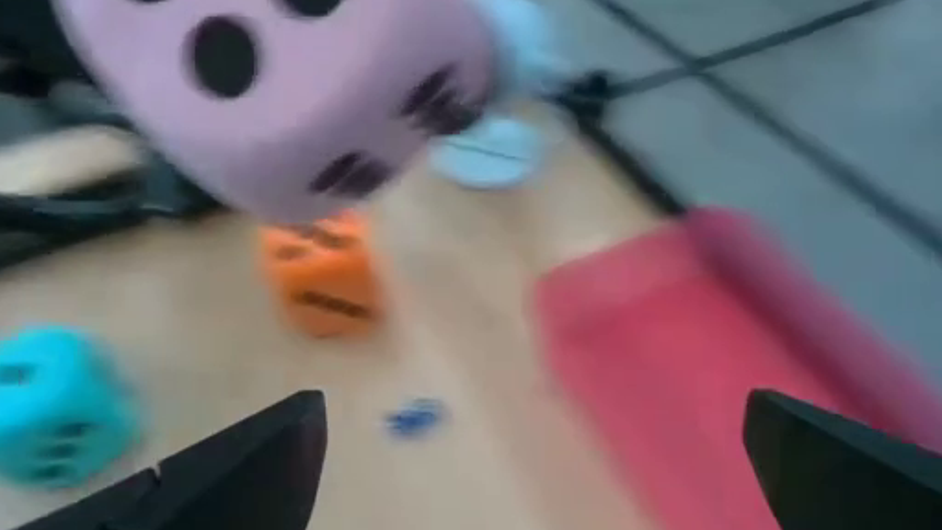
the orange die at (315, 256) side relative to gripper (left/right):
left
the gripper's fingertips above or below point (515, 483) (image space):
above
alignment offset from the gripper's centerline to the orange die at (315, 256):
left by 13 cm; down by 6 cm
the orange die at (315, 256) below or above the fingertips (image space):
above
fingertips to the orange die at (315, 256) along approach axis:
32 cm
